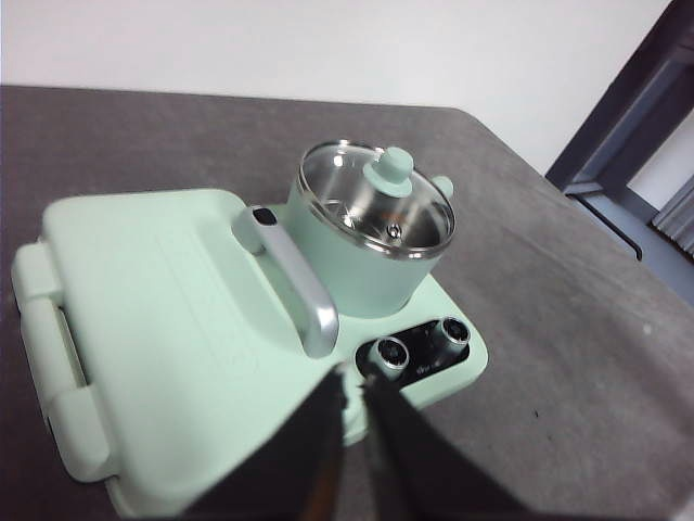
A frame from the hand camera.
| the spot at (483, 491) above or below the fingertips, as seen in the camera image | Below. |
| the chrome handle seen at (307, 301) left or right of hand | Left. |
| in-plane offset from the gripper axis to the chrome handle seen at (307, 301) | 3.5 centimetres left, 8.0 centimetres down. |
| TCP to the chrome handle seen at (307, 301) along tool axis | 21.7 centimetres. |
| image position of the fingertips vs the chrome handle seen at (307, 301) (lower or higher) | Lower. |
